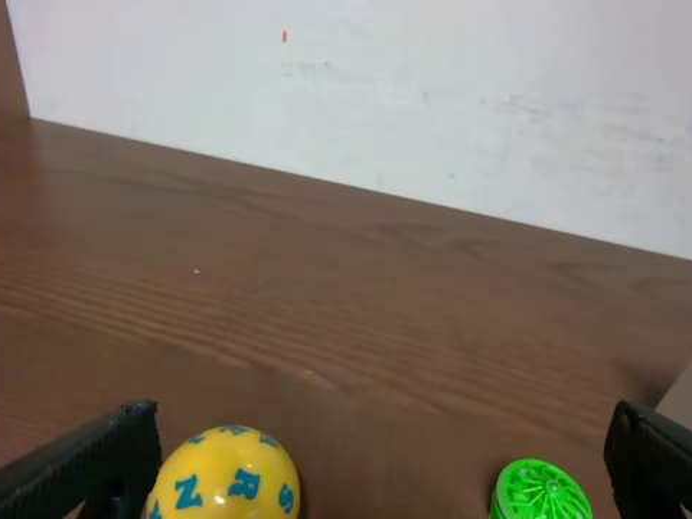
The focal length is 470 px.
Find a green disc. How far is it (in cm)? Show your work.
Position in the image: (538, 495)
Endpoints: (496, 488), (580, 488)
Size in the image = 580 - 496 = 84 px
Physical size: about 4.6 cm
Distance from the camera = focal length * physical size / size in the image = 470 * 4.6 / 84 = 25.7 cm
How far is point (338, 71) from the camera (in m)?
0.545
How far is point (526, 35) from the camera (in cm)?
50.0
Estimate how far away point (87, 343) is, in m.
0.319
